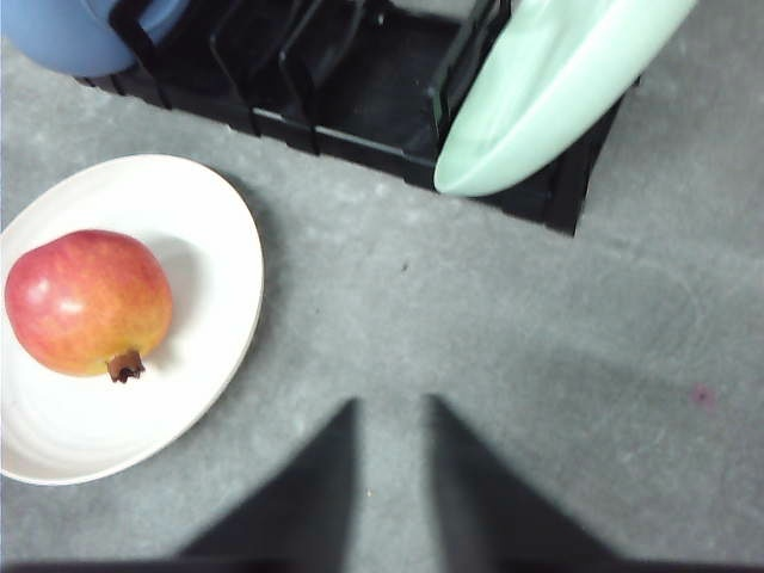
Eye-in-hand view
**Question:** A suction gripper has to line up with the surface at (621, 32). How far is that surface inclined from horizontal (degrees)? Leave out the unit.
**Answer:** 71

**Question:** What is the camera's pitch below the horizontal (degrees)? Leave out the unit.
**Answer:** 63

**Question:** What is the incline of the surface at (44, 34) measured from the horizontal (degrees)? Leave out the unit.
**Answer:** 71

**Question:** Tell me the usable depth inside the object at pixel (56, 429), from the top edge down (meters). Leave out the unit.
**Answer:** 0.027

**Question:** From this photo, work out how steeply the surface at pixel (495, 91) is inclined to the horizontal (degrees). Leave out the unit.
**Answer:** 25

